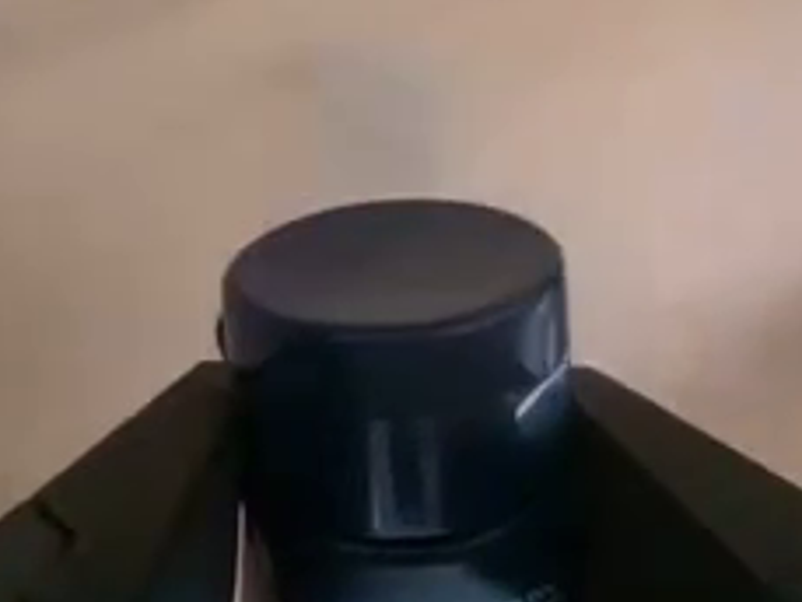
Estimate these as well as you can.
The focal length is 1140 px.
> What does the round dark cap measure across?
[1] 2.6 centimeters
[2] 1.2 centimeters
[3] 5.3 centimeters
1
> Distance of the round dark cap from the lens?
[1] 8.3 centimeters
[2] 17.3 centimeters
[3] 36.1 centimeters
1
